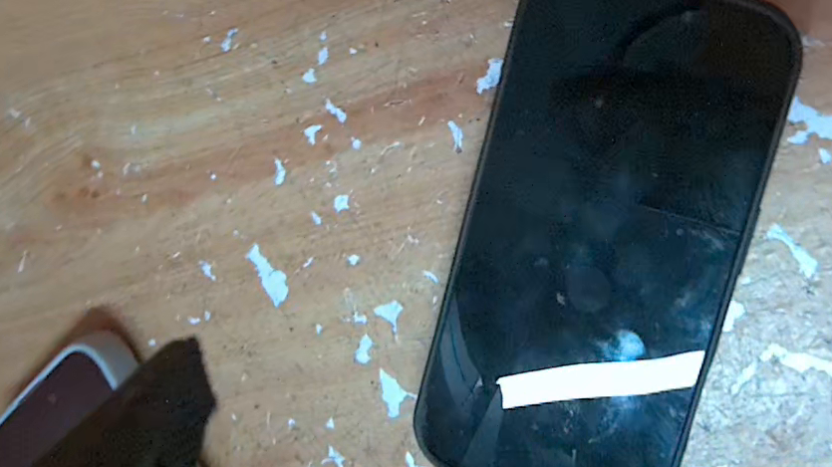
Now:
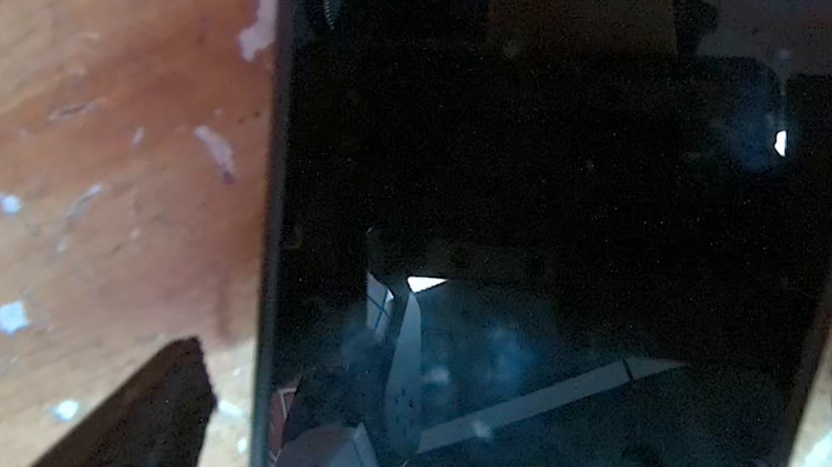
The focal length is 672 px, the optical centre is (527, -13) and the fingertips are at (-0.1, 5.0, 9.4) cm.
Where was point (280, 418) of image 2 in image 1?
[455, 287]
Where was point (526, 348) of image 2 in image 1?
[589, 255]
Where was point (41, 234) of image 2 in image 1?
[366, 162]
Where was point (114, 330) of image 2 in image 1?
[386, 219]
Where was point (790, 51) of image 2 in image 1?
[720, 126]
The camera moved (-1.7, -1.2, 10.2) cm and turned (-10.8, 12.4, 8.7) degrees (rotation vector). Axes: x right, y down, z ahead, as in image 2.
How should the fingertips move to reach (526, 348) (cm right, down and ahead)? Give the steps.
Same point in image 1: (589, 255)
Lens distortion: small
With the camera's turn undone = (589, 255) rotated by (10.8, -12.4, -8.7) degrees = (472, 116)
Shift in y = 116 - 348 = -232 px
Pixels from centre = 116 - (-13) = 129 px
Depth = (focal length * move down - pixels from centre * move ahead) / shift = (672 * (-1.2) - 129 * 10.2) / (-232) = (-806.4 - 1315.8) / (-232) = -2122.2 / (-232) = 9.1 cm
Right of the camera ~ 0.0 cm
Down from the camera ~ 4.6 cm
Offset = (right, down, depth) - fingertips = (0.0, 4.6, 9.1) - (-0.1, 5.0, 9.4) = (0.1, -0.4, -0.3) cm
Between the fingers? yes
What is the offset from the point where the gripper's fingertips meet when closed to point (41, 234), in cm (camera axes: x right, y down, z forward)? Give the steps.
Same point in image 1: (366, 162)
Lens distortion: small
With the camera's turn undone = (366, 162) rotated by (10.8, -12.4, -8.7) degrees = (231, 74)
Shift in x = 231 - 41 = 190 px
Pixels from centre = 231 - 527 = -296 px
Depth = (focal length * move right - pixels from centre * move ahead) / shift = (672 * (-1.7) - (-296) * 10.2) / 190 = (-1142.4 - (-3019.2)) / 190 = 1876.8 / 190 = 9.9 cm
Right of the camera ~ -7.2 cm
Down from the camera ~ 3.4 cm
Offset = (right, down, depth) - fingertips = (-7.2, 3.4, 9.9) - (-0.1, 5.0, 9.4) = (-7.1, -1.6, 0.5) cm
Between the fingers? no
